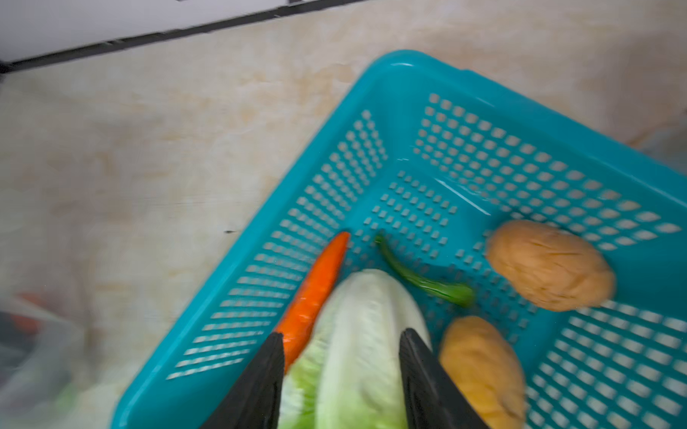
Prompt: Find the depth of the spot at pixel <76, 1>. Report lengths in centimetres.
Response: 38.0

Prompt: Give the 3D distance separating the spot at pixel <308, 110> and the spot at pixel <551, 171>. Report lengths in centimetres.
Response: 25.5

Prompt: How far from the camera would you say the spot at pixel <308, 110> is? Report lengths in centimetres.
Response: 31.8

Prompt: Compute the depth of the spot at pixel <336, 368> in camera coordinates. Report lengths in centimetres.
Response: 17.9

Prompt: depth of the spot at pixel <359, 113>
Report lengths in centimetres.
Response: 19.8

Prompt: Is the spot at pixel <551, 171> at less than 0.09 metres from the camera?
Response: No.

